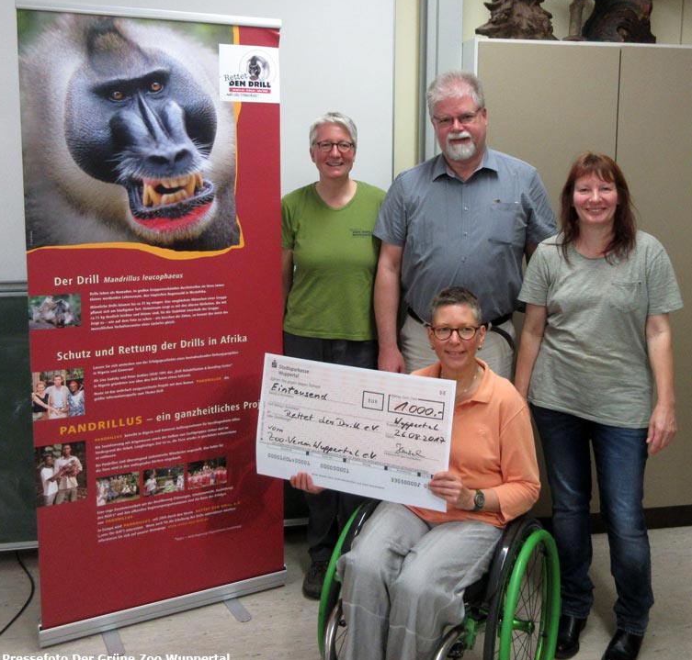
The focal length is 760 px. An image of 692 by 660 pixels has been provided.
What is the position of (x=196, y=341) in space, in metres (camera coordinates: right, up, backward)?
(-0.47, -0.04, -2.40)

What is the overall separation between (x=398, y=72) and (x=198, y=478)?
181cm

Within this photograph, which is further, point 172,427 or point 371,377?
point 172,427

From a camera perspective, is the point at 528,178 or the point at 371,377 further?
the point at 528,178

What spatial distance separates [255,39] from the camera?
2.35m

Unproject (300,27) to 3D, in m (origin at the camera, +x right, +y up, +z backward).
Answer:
(-0.17, 1.18, -2.96)

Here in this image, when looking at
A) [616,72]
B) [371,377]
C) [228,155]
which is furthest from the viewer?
[616,72]

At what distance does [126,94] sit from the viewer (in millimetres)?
2205

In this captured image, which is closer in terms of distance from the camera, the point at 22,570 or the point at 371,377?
the point at 371,377

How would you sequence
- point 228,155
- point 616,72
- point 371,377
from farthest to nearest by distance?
point 616,72 → point 228,155 → point 371,377

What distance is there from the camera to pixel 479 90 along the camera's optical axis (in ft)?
7.83

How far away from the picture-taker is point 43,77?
211cm

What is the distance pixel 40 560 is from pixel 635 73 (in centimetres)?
264

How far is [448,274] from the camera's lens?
2.41m

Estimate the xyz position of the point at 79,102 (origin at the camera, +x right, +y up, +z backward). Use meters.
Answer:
(-0.75, 0.65, -2.16)

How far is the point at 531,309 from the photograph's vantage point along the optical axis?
2.28m

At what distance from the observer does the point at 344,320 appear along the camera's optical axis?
8.48 feet

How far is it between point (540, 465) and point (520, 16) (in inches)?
69.2

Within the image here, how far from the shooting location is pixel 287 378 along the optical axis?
2.03 metres

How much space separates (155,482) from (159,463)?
63mm

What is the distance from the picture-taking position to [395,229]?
2510 mm

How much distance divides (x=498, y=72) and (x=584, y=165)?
792 millimetres

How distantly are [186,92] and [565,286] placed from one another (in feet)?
4.13
